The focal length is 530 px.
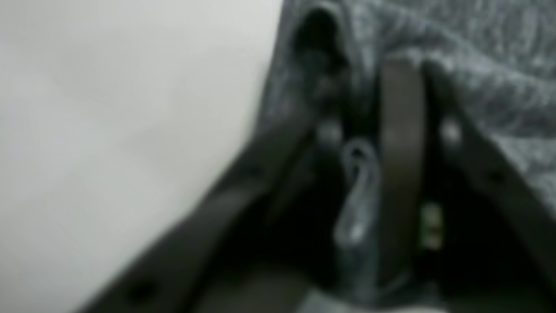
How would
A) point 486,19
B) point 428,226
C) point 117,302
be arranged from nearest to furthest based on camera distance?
point 117,302 → point 428,226 → point 486,19

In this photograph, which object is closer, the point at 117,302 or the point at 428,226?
the point at 117,302

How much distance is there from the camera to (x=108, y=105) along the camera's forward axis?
0.147m

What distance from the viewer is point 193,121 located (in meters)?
0.149

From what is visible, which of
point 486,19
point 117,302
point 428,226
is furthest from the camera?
point 486,19

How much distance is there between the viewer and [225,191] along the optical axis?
0.084 meters

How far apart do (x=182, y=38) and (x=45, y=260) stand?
71 millimetres

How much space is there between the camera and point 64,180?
0.498ft

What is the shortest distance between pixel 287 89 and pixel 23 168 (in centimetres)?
7.1

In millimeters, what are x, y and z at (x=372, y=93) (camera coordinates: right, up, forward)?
(20, 13, 110)

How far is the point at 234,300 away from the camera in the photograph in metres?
0.077

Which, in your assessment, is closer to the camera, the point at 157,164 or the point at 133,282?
the point at 133,282

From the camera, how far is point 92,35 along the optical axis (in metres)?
0.143

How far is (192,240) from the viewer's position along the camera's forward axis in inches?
2.93

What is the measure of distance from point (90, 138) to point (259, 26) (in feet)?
0.174

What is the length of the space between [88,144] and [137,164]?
1.3 centimetres

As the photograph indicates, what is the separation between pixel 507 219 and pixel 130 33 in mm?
107

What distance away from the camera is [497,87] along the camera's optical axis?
12.6cm

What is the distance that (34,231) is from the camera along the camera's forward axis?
6.12 inches

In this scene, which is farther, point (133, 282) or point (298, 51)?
point (298, 51)

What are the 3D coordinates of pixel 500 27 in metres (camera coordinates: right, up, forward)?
(0.061, 0.035, 0.136)

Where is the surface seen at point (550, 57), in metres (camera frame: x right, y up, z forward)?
(0.076, 0.028, 0.136)

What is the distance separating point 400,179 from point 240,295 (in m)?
0.038
